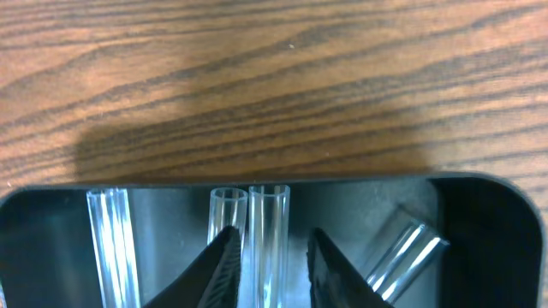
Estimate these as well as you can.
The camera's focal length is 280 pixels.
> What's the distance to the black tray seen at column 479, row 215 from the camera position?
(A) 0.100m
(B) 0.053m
A
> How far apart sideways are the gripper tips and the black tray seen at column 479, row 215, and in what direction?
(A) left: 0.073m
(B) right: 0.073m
B
